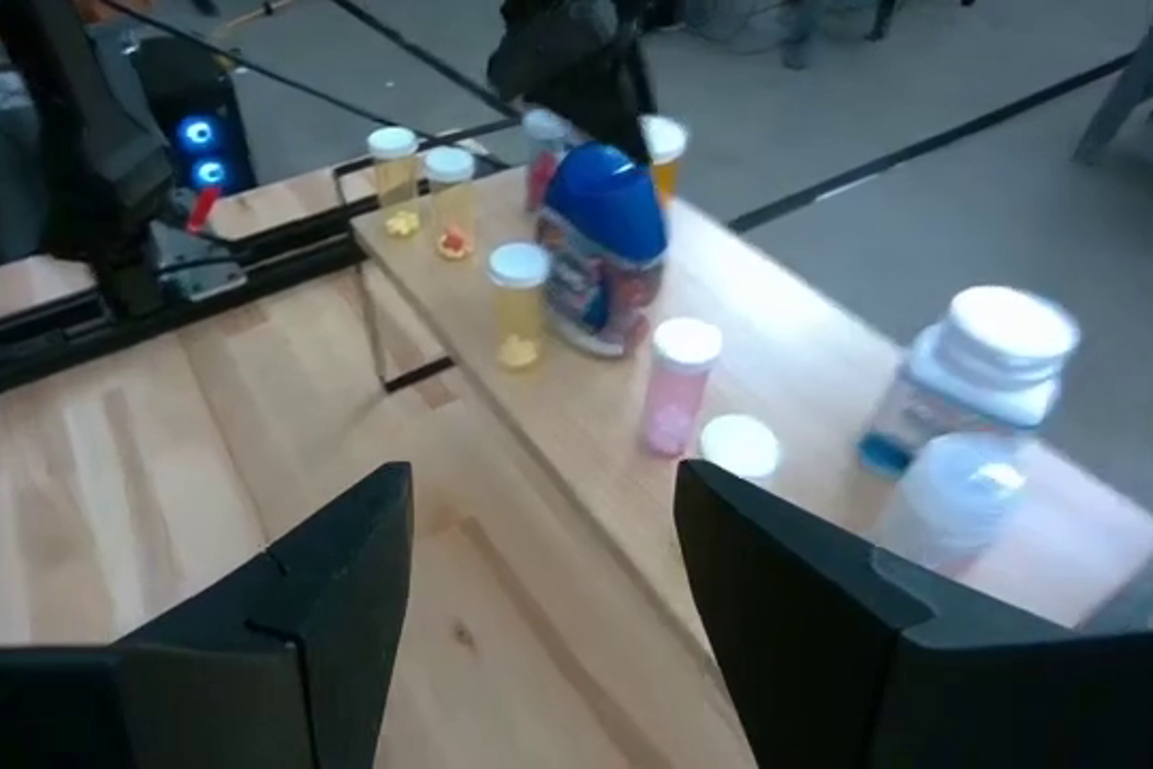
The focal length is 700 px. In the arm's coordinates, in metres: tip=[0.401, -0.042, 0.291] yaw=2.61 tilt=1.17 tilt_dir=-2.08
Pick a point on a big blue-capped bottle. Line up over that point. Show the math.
Big blue-capped bottle: pixel (596, 242)
Spot straight below the gripper: below the image
Error right in the image ≈ 0.029 m
Error up in the image ≈ 0.197 m
Image right, in the arm's axes = (cos(yaw), sin(yaw)) = (cos(2.61), sin(2.61)) = (-0.862, 0.507)
Image up, in the arm's axes = (-sin(yaw), cos(yaw)) = (-0.507, -0.862)
Move = error right × image right + error up × image up = 0.029 × (-0.862, 0.507) + 0.197 × (-0.507, -0.862) = (-0.125, -0.155) m
Goal = tip + move = (0.401, -0.042) + (-0.125, -0.155) = (0.276, -0.197) m
Length of the move = √((-0.125)² + (-0.155)²) = 0.199 m
Lined up already (within 0.02 m)? 0.199 ≥ 0.02, so no
